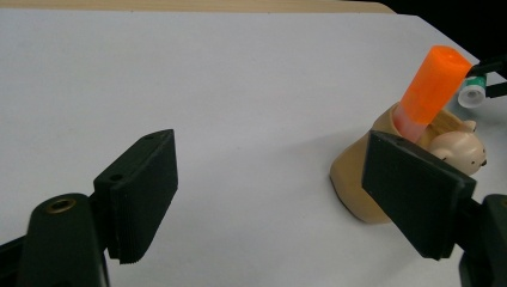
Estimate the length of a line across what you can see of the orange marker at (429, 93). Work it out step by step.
Actual size ~ 2.1 cm
Opposite edges: (412, 82), (445, 103)
Size in the image = sqrt((445 - 412)**2 + (103 - 82)**2) = 39 px
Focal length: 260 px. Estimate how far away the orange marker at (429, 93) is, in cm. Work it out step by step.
Distance = focal length * actual size / size in the image = 260 * 2.1 / 39 = 14.0 cm
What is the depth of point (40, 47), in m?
0.25
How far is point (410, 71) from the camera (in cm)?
40.2
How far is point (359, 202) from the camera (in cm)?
20.0
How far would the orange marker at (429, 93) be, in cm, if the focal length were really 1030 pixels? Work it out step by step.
Distance = focal length * actual size / size in the image = 1030 * 2.1 / 39 = 55.5 cm
